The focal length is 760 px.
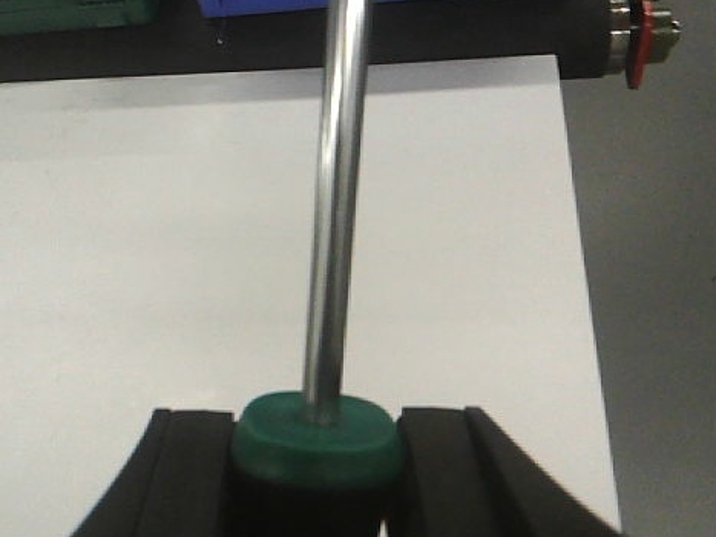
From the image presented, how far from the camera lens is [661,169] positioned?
5.746 feet

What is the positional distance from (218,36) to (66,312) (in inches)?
15.98

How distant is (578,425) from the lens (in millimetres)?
548

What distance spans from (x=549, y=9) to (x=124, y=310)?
0.562m

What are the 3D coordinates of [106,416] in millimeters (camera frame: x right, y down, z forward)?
(-199, 117, 596)

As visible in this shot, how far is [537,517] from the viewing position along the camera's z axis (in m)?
0.082

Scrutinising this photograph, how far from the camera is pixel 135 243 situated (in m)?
0.725

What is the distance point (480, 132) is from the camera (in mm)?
777

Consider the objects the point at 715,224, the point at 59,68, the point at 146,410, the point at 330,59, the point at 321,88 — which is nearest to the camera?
the point at 330,59

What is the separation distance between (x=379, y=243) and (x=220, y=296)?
0.151 metres

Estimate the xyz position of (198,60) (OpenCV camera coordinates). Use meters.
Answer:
(-0.192, -0.251, 0.908)

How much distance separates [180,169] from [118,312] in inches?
7.59

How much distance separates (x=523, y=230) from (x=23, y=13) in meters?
0.666

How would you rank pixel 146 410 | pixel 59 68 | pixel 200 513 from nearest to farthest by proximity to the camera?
pixel 200 513 → pixel 146 410 → pixel 59 68

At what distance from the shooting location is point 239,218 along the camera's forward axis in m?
0.732

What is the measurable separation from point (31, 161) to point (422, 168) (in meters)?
0.434

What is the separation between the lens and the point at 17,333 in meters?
0.663

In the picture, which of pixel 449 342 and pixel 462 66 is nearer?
pixel 449 342

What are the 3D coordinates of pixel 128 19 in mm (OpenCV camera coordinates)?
(-280, -304, 915)

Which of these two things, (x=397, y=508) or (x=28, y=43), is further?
(x=28, y=43)

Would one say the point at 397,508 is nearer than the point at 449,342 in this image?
Yes

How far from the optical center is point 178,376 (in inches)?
24.14

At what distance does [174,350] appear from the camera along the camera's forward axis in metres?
0.631
